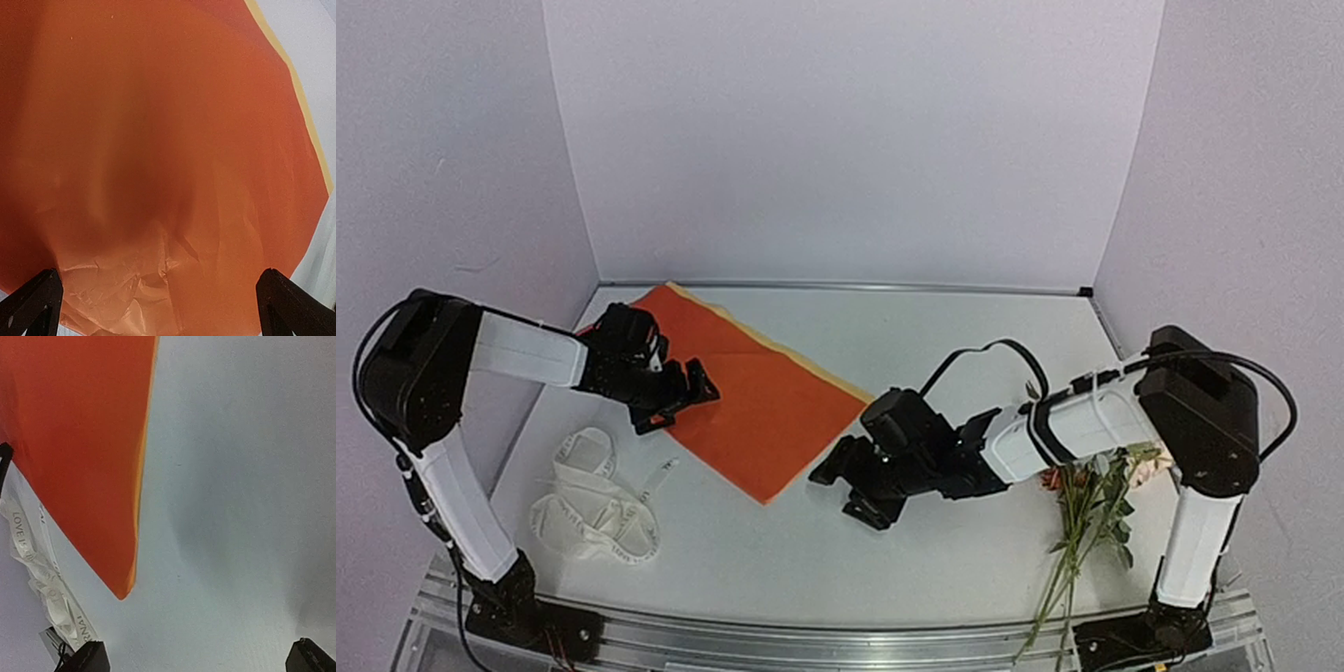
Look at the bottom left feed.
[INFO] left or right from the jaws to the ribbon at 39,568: left
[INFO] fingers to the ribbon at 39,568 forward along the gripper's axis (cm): 20.7
